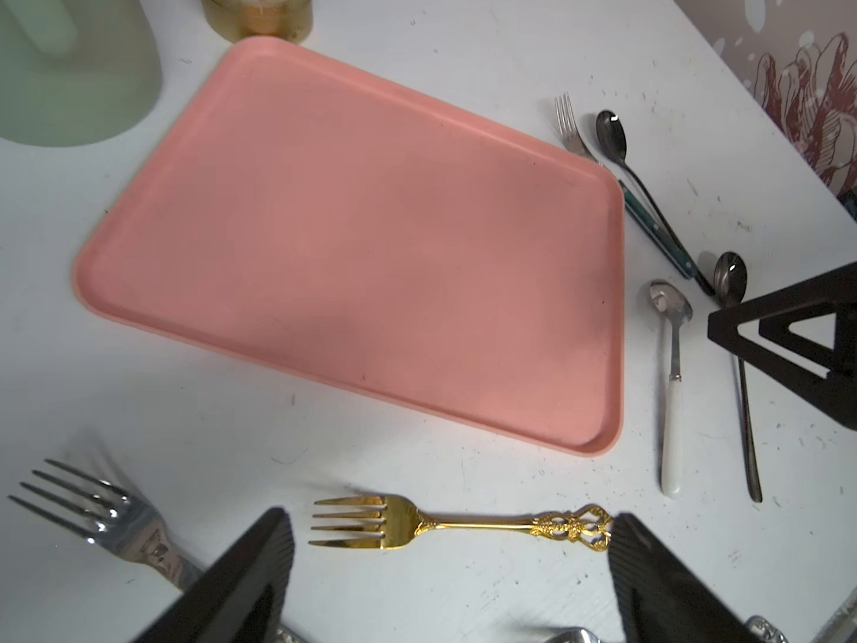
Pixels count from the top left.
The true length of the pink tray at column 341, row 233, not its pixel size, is 39.0 centimeters.
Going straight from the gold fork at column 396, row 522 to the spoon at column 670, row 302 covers 29.7 centimeters.
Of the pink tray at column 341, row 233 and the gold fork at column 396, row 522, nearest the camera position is the gold fork.
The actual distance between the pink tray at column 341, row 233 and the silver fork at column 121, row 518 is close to 20.6 centimeters.
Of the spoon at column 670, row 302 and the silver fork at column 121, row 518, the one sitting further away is the spoon.
